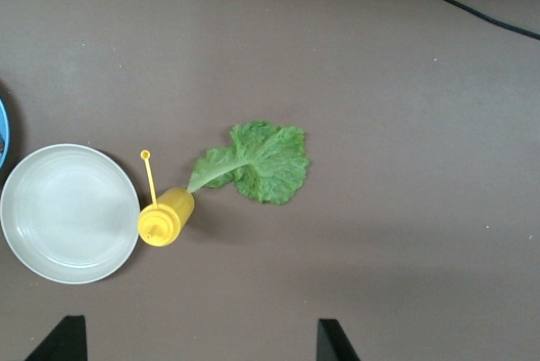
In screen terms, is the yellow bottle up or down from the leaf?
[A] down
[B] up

A

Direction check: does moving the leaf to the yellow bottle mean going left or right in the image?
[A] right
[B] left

B

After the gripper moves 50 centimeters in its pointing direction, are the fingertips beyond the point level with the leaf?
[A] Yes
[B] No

A

